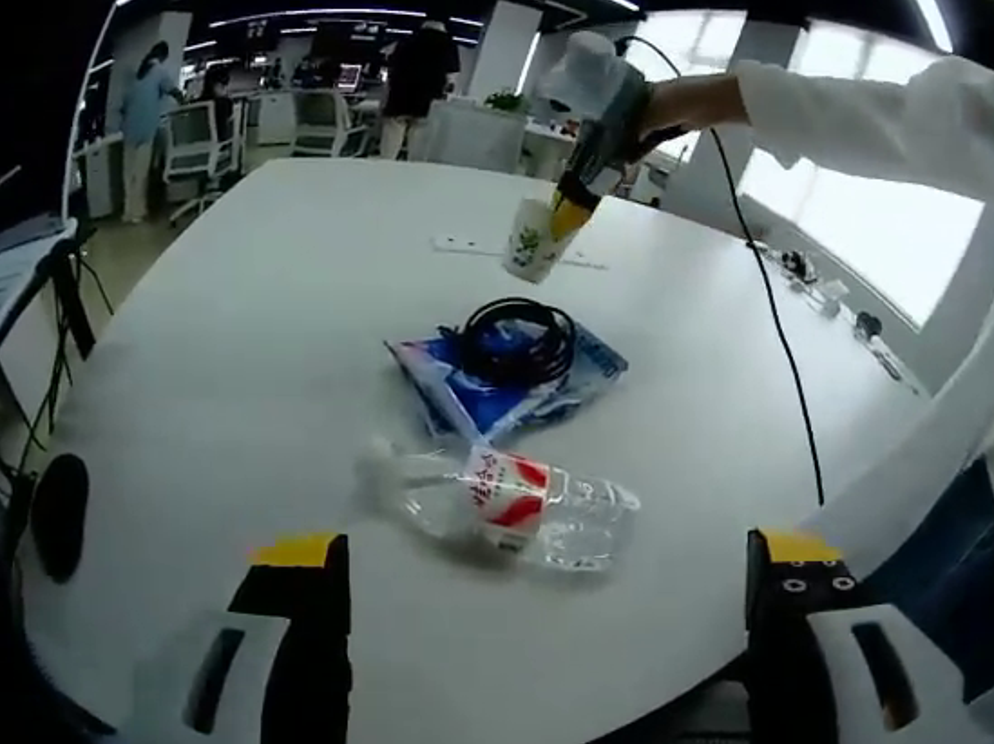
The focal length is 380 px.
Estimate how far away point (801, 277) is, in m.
1.443
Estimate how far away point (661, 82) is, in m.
0.257
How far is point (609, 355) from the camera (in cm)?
38.5
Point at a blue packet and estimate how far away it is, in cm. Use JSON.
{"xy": [466, 408], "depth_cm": 27.5}
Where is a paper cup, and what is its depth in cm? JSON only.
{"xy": [533, 254], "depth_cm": 38.6}
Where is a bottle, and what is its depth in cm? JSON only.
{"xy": [558, 518], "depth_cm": 20.3}
